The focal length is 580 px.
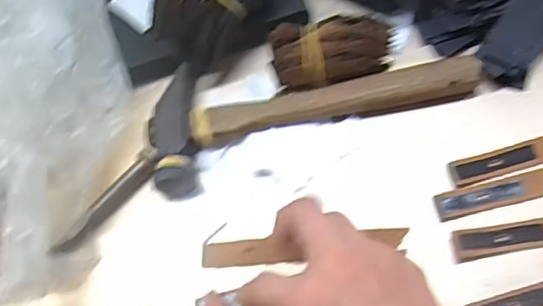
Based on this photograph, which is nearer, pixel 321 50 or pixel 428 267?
pixel 428 267

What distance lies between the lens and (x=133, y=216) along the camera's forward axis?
384 mm

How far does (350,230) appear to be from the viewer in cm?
30.5

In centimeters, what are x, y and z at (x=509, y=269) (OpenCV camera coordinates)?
(13.8, 6.7, 32.8)

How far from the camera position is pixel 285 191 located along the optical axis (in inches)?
14.49

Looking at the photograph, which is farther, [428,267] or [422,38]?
[422,38]

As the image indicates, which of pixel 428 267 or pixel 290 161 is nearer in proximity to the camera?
pixel 428 267

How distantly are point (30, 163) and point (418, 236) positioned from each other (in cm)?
22.8

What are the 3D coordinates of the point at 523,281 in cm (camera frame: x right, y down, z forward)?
(14.4, 7.3, 32.5)

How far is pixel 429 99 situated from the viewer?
0.371m

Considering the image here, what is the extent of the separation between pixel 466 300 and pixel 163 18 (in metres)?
0.263

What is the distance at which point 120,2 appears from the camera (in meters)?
0.421

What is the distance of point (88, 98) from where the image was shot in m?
0.355

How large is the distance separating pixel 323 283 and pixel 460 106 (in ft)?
0.559

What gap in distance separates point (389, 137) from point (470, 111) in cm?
5.7

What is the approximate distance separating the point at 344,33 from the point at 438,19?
3.03 inches

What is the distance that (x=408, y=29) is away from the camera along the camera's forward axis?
0.399m

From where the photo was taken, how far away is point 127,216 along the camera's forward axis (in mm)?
384

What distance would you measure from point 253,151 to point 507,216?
0.164m

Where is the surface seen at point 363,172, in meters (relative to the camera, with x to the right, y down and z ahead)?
(0.059, 0.012, 0.368)

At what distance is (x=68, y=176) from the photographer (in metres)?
0.357
